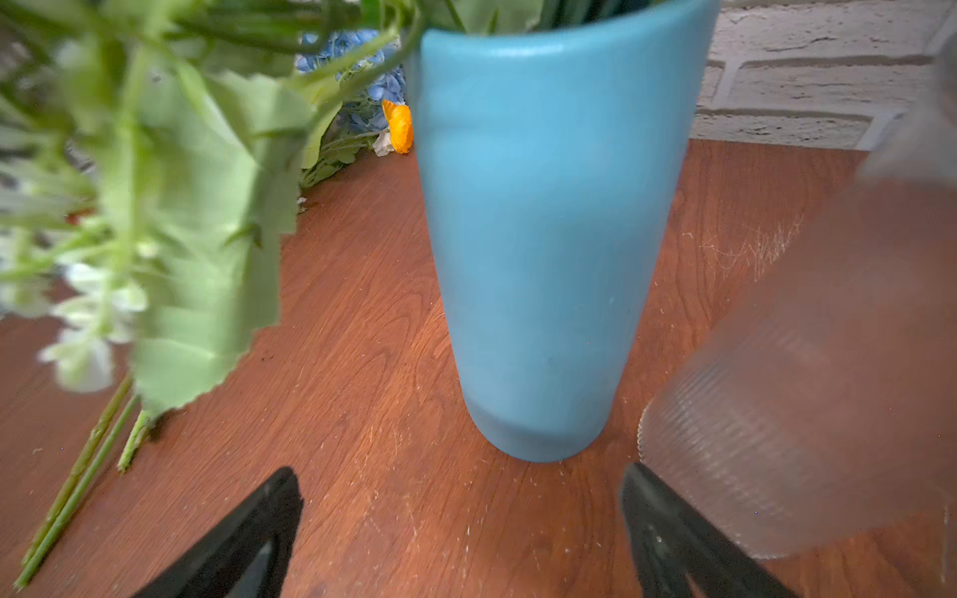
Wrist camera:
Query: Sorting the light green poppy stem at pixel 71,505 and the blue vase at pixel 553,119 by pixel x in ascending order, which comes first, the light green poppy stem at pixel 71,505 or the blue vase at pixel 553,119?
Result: the light green poppy stem
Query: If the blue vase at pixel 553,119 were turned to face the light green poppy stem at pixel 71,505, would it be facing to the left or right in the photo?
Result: left
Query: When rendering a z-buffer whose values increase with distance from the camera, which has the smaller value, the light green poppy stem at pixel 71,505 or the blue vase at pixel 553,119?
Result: the blue vase
